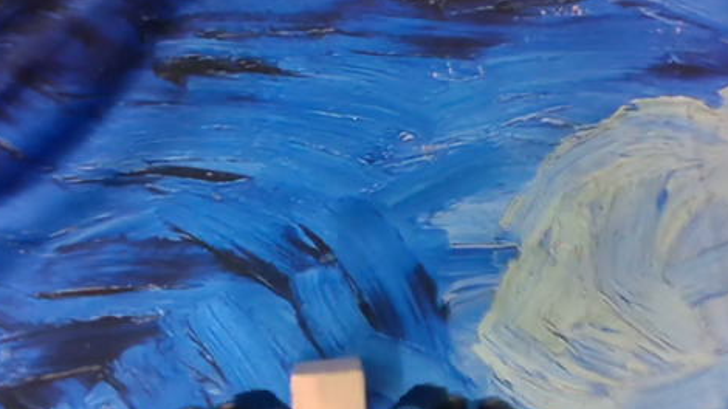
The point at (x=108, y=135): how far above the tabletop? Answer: about 0.0 cm
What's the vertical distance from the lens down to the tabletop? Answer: about 31.9 cm
